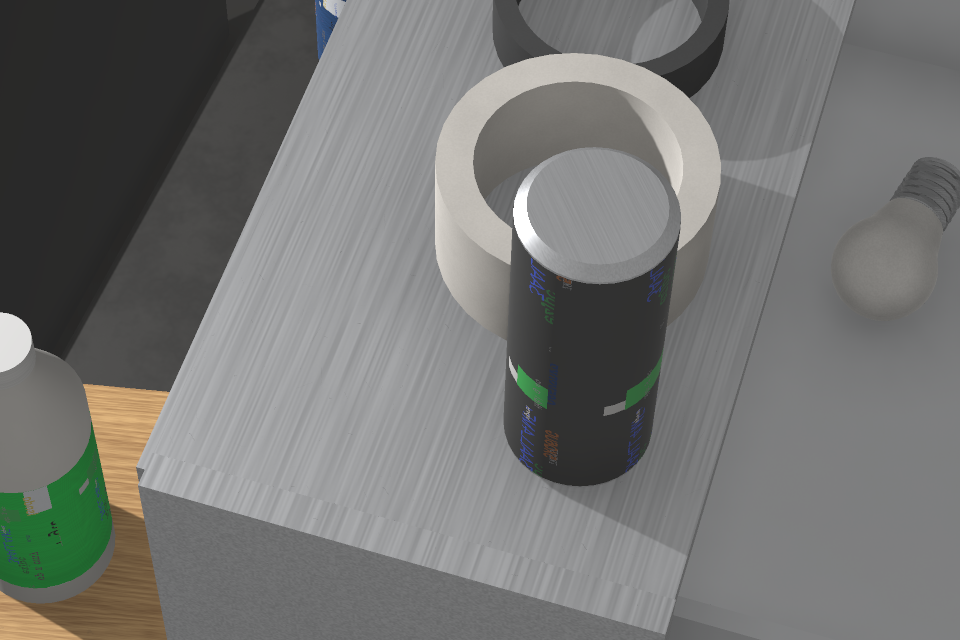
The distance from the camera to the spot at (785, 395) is 39.7 in.
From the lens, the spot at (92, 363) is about 48.6 in away.
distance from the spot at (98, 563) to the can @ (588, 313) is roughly 17.1 in
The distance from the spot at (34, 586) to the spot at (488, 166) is 13.3 in.
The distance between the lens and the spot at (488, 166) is 37.2 in.
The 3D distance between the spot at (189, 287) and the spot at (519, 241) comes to 19.5 in.
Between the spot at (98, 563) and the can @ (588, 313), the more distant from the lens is the spot at (98, 563).
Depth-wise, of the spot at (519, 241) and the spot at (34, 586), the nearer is the spot at (519, 241).
